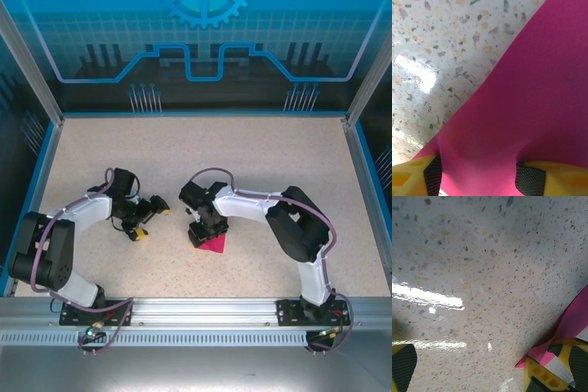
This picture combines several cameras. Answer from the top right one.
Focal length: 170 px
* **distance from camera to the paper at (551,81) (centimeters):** 6.6
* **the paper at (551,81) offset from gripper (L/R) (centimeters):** 2.6 to the right
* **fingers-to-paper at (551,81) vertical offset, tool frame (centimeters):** 4.9 up
